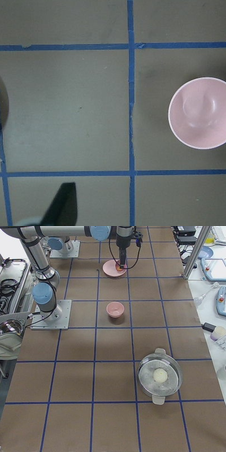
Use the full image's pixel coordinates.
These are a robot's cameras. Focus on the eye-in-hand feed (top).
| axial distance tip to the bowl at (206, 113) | 311mm |
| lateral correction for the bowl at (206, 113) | right |
